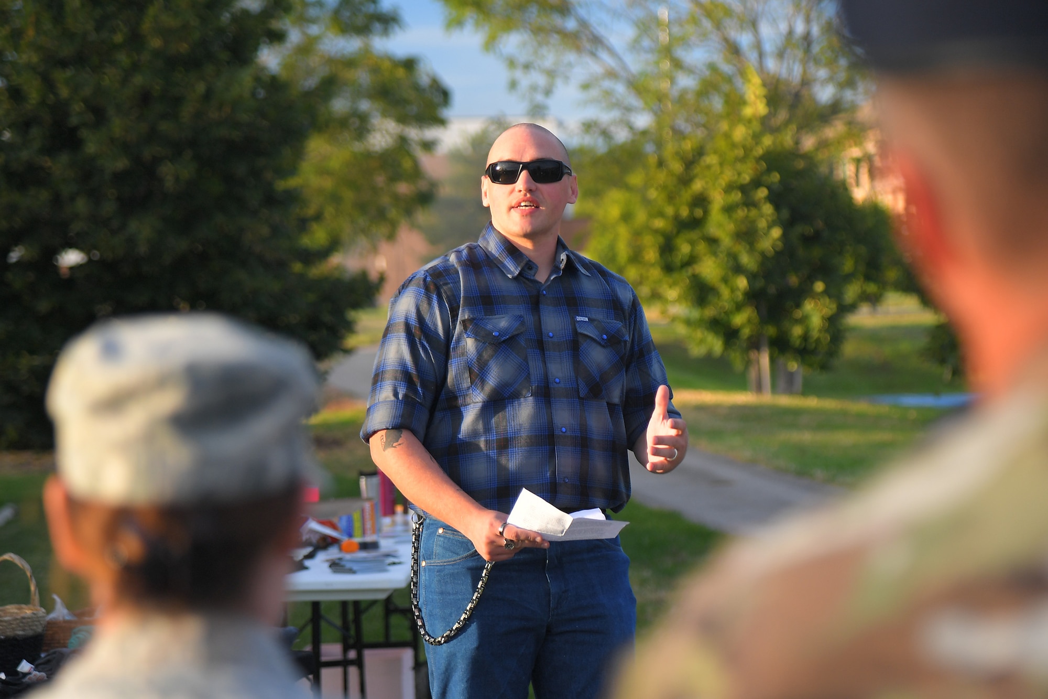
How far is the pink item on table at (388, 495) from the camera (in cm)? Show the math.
Opposite edges: (379, 470), (382, 516)
Real size ≈ 28.2 cm
Size in the image = sqrt((382 - 379)^2 + (516 - 470)^2) = 46 px
Focal length ≈ 1010 px
Depth = focal length * real size / size in the image = 1010 * 28.2 / 46 = 619.2 cm
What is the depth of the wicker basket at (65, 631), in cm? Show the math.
Opposite edges: (42, 652), (93, 608)
Real size ≈ 30.9 cm
Size in the image = sqrt((93 - 42)^2 + (652 - 608)^2) = 67 px
Depth = focal length * real size / size in the image = 1010 * 30.9 / 67 = 465.8 cm
